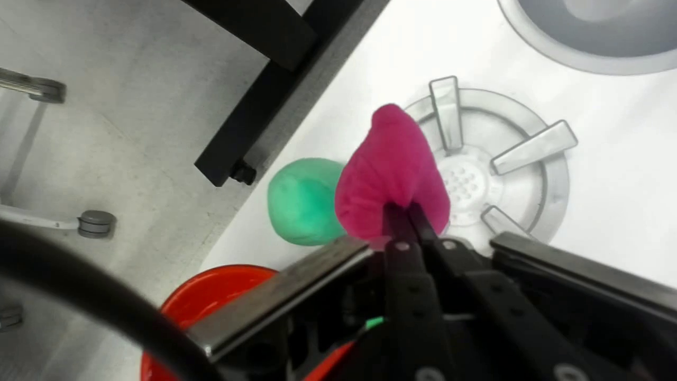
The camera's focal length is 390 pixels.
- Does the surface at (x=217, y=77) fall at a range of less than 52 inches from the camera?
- yes
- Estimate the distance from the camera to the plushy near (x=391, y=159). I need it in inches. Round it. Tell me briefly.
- Approximately 7 inches.
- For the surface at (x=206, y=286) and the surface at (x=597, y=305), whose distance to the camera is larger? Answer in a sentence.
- The surface at (x=206, y=286) is further away.
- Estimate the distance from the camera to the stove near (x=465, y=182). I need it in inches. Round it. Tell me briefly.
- Close to 10 inches.
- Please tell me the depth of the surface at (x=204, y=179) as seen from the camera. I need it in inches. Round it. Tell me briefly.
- Close to 35 inches.
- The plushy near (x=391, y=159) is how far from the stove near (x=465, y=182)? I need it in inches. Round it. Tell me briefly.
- ~4 inches
